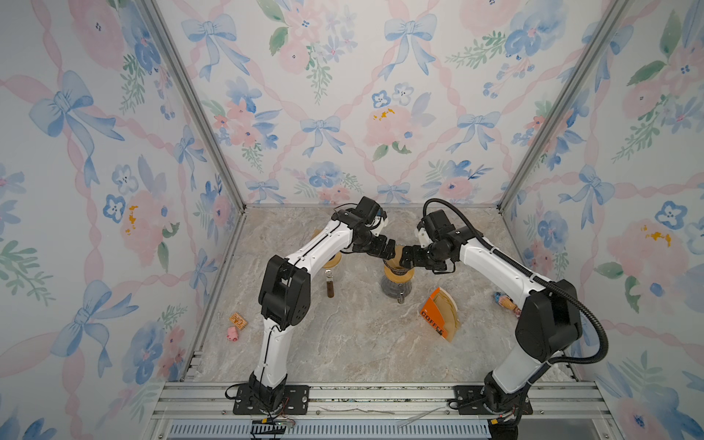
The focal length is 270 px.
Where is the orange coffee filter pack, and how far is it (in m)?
(441, 312), 0.865 m
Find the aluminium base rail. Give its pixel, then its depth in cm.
(404, 406), 75.2 cm
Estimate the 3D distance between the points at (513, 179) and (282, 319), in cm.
110.1
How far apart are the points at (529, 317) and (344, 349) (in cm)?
54.5
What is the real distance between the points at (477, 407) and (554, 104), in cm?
99.4
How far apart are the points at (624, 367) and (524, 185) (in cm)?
70.5
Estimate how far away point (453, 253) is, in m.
0.66
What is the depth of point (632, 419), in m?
0.69
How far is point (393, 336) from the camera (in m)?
0.88
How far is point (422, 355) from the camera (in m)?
0.84
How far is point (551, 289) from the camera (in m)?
0.49
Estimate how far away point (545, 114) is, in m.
0.96
